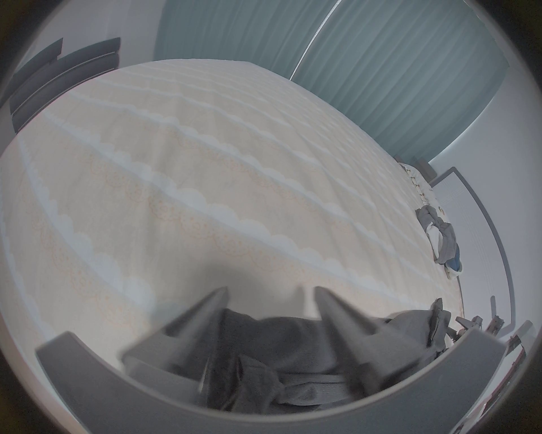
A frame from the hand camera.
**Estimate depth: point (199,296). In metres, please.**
0.078 metres

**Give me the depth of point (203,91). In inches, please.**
8.1 inches

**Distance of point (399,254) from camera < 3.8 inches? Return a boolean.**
False

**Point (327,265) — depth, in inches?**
5.1 inches

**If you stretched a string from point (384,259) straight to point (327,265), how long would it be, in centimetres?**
12.4 centimetres

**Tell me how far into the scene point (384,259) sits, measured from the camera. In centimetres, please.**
17.7 centimetres

